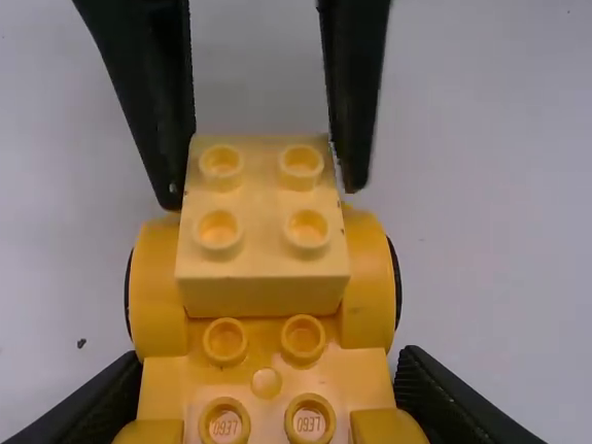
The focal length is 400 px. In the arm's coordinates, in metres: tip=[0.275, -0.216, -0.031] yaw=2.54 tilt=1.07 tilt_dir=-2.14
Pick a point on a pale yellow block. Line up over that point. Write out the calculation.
Pale yellow block: at (240, 267)
Going straight down, the gripper lands at: (273, 371)
Gap right in the image ≈ -0.004 m
Gap up in the image ≈ 0.011 m
Image right, in the arm's axes = (cos(yaw), sin(yaw)) = (cos(2.54), sin(2.54)) = (-0.824, 0.566)
Image up, in the arm's axes = (-sin(yaw), cos(yaw)) = (-0.566, -0.824)
Move = gap right · image right + gap up · image up = -0.004 · (-0.824, 0.566) + 0.011 · (-0.566, -0.824) = (-0.003, -0.011) m
New position = tip + move = (0.275, -0.216) + (-0.003, -0.011) = (0.272, -0.227) m
Length of the move = √((-0.003)² + (-0.011)²) = 0.011 m
Lined up already (within 0.02 m)? 0.011 < 0.02, so yes
